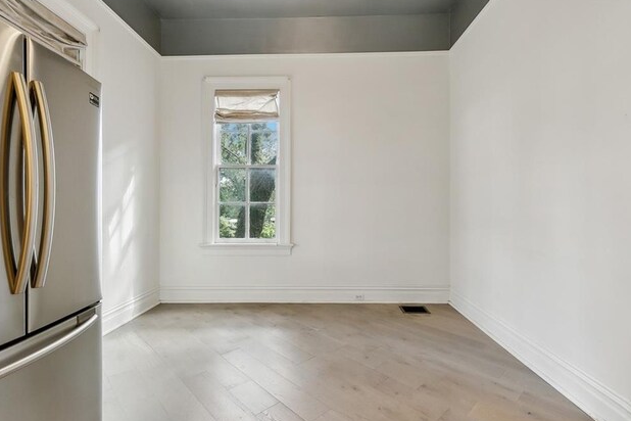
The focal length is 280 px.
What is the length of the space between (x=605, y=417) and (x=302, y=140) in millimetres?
2879

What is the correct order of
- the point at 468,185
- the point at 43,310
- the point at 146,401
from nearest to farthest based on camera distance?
the point at 43,310 → the point at 146,401 → the point at 468,185

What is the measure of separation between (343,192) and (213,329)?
180 centimetres

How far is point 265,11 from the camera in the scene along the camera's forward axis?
2911 millimetres

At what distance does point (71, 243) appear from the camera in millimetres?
1089

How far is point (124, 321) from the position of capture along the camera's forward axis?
97.1 inches

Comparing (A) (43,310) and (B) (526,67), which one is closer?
(A) (43,310)

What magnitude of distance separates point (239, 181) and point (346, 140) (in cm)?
127

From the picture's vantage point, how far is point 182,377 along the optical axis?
1678 mm

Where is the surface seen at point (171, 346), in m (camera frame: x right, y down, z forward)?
(-1.07, 1.01, 2.05)

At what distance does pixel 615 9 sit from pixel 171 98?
349 centimetres

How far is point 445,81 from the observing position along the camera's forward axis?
2949 mm

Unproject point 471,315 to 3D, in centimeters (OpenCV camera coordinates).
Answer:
(142, 95, 251)

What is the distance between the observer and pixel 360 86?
2.98 m

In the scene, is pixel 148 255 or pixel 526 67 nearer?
pixel 526 67

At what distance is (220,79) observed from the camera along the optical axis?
302cm

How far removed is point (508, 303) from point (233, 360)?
2.01 m

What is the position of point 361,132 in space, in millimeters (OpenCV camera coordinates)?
(503, -847, 2990)

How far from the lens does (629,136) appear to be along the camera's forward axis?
125 centimetres

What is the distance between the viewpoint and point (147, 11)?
283 centimetres

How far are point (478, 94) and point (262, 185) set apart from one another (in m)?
2.25

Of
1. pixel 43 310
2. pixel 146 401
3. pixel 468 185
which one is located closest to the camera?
pixel 43 310

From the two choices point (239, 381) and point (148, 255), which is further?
point (148, 255)
